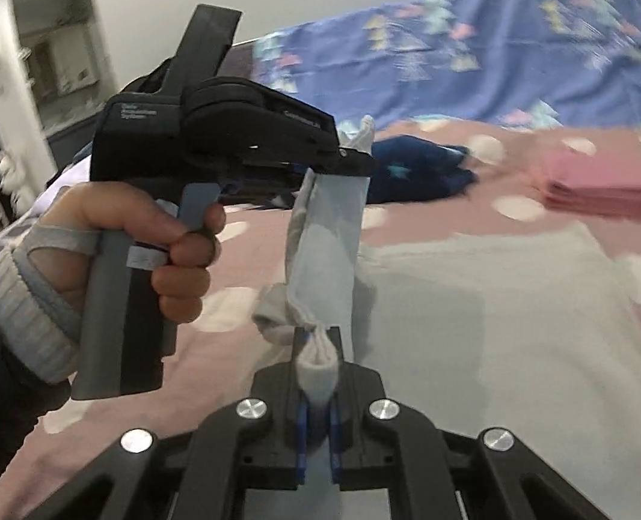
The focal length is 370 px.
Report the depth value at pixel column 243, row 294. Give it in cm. 37.0
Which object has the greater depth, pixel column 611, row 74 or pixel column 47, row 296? pixel column 611, row 74
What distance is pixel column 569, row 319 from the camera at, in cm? 22.9
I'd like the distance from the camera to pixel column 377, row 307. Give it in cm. 31.2
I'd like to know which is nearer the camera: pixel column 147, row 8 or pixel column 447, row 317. pixel column 447, row 317
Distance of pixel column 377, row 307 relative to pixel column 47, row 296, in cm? 24.8
